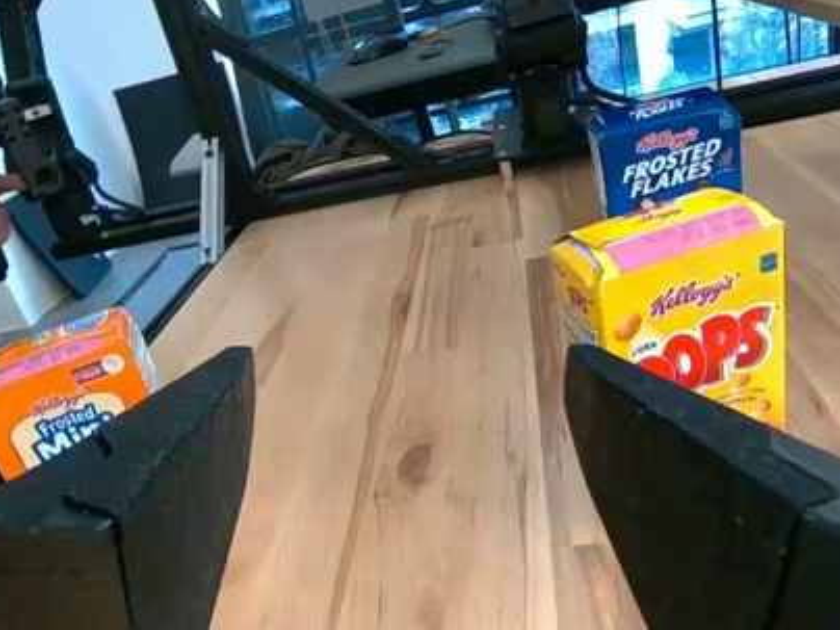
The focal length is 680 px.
the orange box near (61, 379) left-right relation to gripper: left
Image vertical correction to aim the gripper at the orange box near (61, 379): down
the orange box near (61, 379) forward separation from fingertips along the approach axis: 6 in
